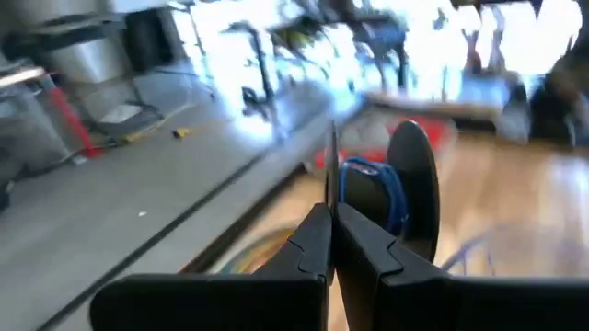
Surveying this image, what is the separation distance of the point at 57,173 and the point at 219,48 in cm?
237.5

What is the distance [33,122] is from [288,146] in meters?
2.261

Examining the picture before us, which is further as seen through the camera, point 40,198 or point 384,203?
point 40,198

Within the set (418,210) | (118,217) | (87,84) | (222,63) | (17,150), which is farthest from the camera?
(222,63)

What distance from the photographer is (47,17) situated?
8.432 feet

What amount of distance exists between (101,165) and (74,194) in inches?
16.04

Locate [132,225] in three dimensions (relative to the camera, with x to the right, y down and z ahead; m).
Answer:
(-1.029, 0.360, 1.855)

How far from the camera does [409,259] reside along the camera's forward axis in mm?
64

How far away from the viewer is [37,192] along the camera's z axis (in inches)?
92.60

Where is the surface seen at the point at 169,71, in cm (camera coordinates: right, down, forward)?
(-170.9, -130.3, 397.6)

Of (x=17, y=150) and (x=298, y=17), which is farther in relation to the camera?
(x=17, y=150)

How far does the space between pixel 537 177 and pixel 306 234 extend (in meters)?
0.560

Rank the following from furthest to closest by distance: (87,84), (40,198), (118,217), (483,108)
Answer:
(87,84), (40,198), (118,217), (483,108)

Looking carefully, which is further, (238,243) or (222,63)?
(222,63)

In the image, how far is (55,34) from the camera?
2.561m

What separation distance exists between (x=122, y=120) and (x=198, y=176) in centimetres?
145.1

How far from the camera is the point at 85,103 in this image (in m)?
3.066

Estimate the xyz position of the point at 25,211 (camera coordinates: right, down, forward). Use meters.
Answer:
(-1.996, 0.314, 2.164)

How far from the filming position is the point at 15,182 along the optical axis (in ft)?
8.341

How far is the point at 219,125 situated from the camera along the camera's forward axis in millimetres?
2919

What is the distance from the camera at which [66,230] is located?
191.6 centimetres

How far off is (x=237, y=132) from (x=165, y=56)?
76.47 inches

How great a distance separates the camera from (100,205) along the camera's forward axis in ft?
6.844
